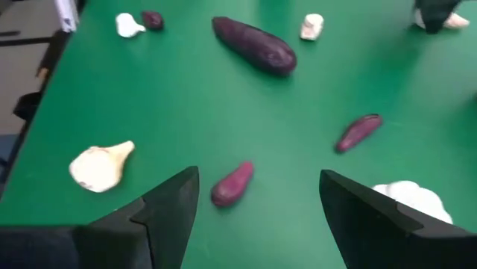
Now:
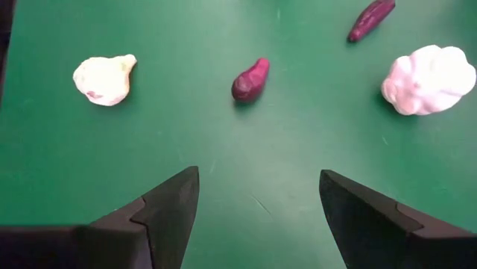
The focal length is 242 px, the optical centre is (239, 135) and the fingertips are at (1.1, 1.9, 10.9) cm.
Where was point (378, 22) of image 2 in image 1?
[364, 136]
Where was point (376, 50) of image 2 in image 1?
[362, 163]
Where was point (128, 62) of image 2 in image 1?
[125, 151]
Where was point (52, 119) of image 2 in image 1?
[48, 196]
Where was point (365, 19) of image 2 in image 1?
[352, 134]
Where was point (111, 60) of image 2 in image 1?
[107, 152]
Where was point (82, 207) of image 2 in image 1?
out of view
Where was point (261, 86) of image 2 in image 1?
[243, 189]
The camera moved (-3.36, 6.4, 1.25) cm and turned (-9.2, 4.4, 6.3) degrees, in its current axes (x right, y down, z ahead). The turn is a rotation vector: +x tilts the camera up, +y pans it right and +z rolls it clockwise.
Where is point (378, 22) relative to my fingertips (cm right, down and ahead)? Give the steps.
Match in image 1: (364, 136)
Lens distortion: small
Without the rotation = (364, 136) rotated by (9.2, -4.4, -6.3) degrees = (340, 85)
Parallax in y = 85 - 22 = 63 px
Pixels from centre = 85 - 135 = -50 px
Depth = (focal length * move down - pixels from centre * move ahead) / parallax = (242 * 6.4 - (-50) * 1.25) / 63 = (1548.8 - (-62.5)) / 63 = 1611.3 / 63 = 25.6 cm
Right of the camera ≈ 14.8 cm
Down from the camera ≈ -12.1 cm
Offset = (right, down, depth) - fingertips = (14.8, -12.1, 25.6) - (1.1, 1.9, 10.9) = (13.7, -14.0, 14.7) cm
Is that point where the fingertips would close? no
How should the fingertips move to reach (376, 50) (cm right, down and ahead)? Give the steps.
Match in image 1: (362, 163)
Lens distortion: small
Without the rotation = (362, 163) rotated by (9.2, -4.4, -6.3) degrees = (339, 112)
Parallax in y = 112 - 50 = 62 px
Pixels from centre = 112 - 135 = -23 px
Depth = (focal length * move down - pixels from centre * move ahead) / parallax = (242 * 6.4 - (-23) * 1.25) / 62 = (1548.8 - (-28.75)) / 62 = 1577.55 / 62 = 25.4 cm
Right of the camera ≈ 14.5 cm
Down from the camera ≈ -9.1 cm
Offset = (right, down, depth) - fingertips = (14.5, -9.1, 25.4) - (1.1, 1.9, 10.9) = (13.4, -11.0, 14.5) cm
Is that point where the fingertips would close? no
